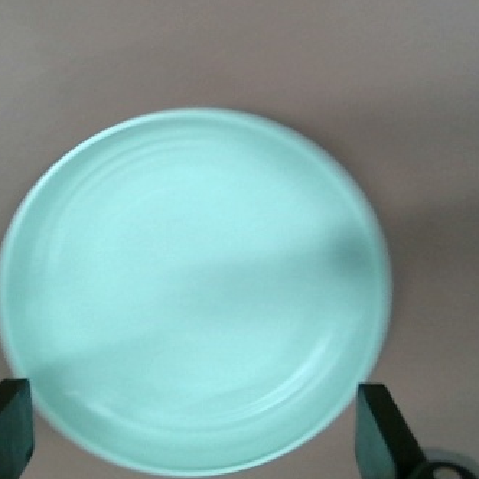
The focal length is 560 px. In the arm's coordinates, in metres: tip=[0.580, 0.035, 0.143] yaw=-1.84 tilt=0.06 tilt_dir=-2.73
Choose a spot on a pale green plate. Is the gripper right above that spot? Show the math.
Pale green plate: at (192, 280)
Where the gripper would land: (204, 261)
Gap right in the picture ~ -0.007 m
Gap up in the picture ~ -0.010 m
Picture right, in the arm's axes = (cos(yaw), sin(yaw)) = (cos(-1.84), sin(-1.84)) = (-0.266, -0.964)
Picture up, in the arm's axes = (-sin(yaw), cos(yaw)) = (0.964, -0.266)
Move = gap right * picture right + gap up * picture up = -0.007 * (-0.266, -0.964) + (-0.010) * (0.964, -0.266) = (-0.008, 0.009) m
Goal = tip + move = (0.580, 0.035) + (-0.008, 0.009) = (0.572, 0.044) m
Length of the move = sqrt((-0.008)**2 + 0.009**2) = 0.012 m
Lined up (within 0.02 m)? 0.012 < 0.02, so yes
